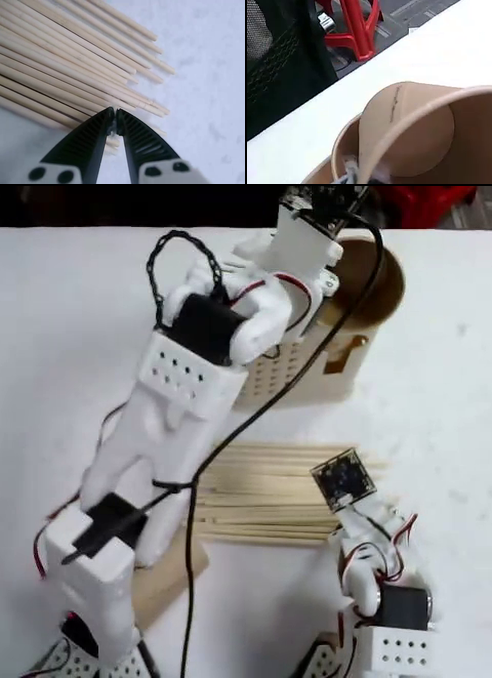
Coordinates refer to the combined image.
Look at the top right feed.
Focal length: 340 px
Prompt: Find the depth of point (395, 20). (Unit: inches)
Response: 59.0in.

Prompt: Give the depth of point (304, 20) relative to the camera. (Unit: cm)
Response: 66.7cm.

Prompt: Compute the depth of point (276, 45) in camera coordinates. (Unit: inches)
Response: 25.7in.

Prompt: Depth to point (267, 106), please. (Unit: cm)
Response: 69.5cm.

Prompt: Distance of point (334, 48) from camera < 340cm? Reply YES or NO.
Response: YES.

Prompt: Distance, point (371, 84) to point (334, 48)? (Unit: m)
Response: 1.019m.

